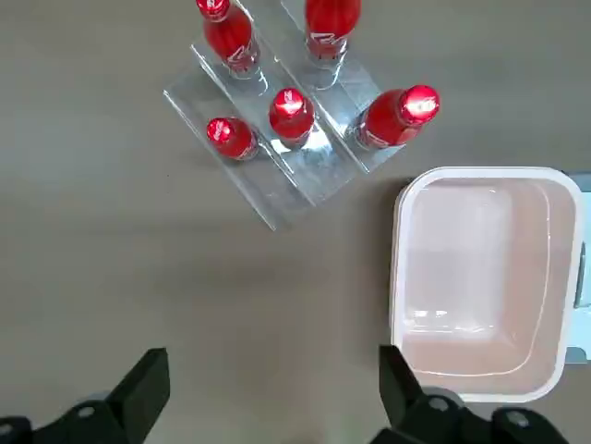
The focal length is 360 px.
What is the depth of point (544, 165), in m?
0.583
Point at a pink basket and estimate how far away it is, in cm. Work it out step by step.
Pixel: (403, 268)
Edges: (478, 402), (491, 166)
Size in the image = √((491 − 478)² + (402 − 166)²) = 236 px
Real size ≈ 33.7 cm
Distance from the camera = focal length × real size ÷ size in the image = 360 × 33.7 ÷ 236 = 51.4 cm
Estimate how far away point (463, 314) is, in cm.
62.8
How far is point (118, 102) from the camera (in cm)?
58.8
